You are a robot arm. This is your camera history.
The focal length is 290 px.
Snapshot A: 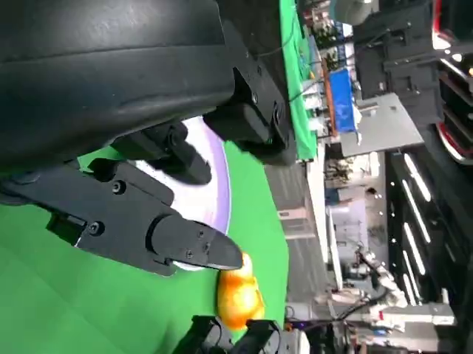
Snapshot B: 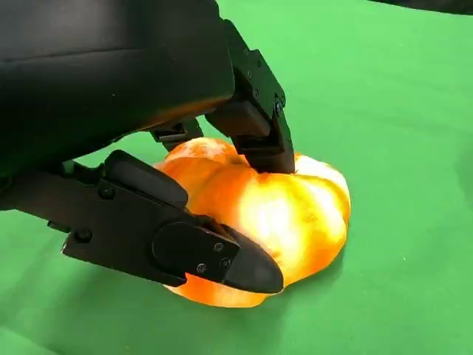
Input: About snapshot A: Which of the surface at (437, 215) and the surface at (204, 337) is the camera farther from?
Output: the surface at (437, 215)
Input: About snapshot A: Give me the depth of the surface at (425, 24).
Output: The depth is 208.9 cm.
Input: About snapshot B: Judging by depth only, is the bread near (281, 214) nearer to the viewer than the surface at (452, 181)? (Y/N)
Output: Y
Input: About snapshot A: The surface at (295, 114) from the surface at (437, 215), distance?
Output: 467.4 cm or so.
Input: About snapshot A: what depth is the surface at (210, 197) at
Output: The camera is 38.7 cm from the surface at (210, 197).
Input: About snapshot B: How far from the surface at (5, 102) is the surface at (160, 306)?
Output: 10.9 cm or so.
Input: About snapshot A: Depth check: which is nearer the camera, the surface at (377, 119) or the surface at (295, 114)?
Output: The surface at (295, 114) is closest.
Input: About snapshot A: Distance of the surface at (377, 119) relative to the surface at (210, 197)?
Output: Estimated: 140.5 cm.
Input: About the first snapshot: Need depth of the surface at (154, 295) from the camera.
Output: Roughly 26.3 cm.
